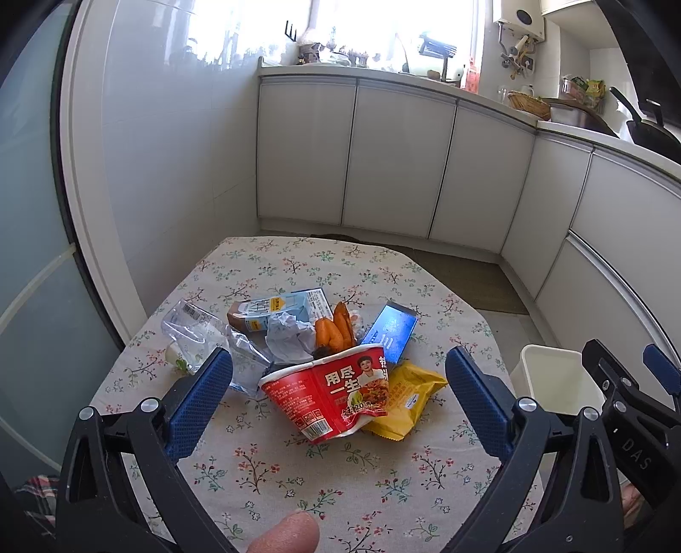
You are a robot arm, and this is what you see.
how far is the spot at pixel x=256, y=360 from the yellow snack packet at x=407, y=396 in real life
Use millimetres. A rough figure will do. Tell me briefly.
Answer: Close to 190 millimeters.
Roughly how far is the blue box at x=390, y=332 from the spot at pixel x=374, y=201 in the actual scene? Use millimetres. A rough figure will do. Tell me briefly.
Answer: Around 822 millimeters, point to point.
Estimate the camera's range to the red noodle cup. Use millimetres. A rough figure will do. Tell me briefly.
Answer: It's roughly 264 millimeters from the lens.
